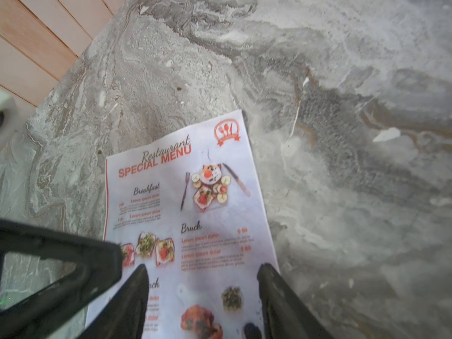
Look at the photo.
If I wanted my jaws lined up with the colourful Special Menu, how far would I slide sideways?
About 15 mm left, I think.
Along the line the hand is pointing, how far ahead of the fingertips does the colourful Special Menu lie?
The colourful Special Menu is 46 mm ahead.
